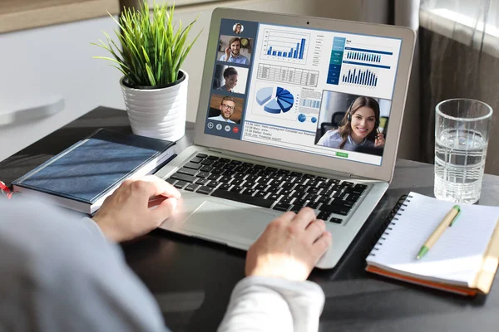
From this vantage point, how far off is pixel 397,240? A rough figure will do. Don't use digits. -> one hundred twenty-eight centimetres
camera to the laptop keyboard distance pls
A rough figure will do. Don't use digits. -> one hundred forty-two centimetres
What depth does the camera see the drinking glass at? A rough figure will do. Don't use digits. -> one hundred thirty-seven centimetres
Tell me how much more distant pixel 80,7 is than the green pen at 440,230. A rough figure will do. Don't use digits. -> seventy-seven centimetres
Check which of the white ceramic pot and pixel 111,227 is farther from the camera. -> the white ceramic pot
How far back from the lens is the laptop? A rough figure will do. Don't use digits. -> one hundred forty-seven centimetres
I'd like to know the distance between the white ceramic pot at 157,109 and the laptop keyboard at 268,187. A rough figure will do. Don't use digits. -> twenty-six centimetres
I want to know how far pixel 76,172 is from the camera. A rough figure will do. Don't use digits. -> one hundred forty-seven centimetres
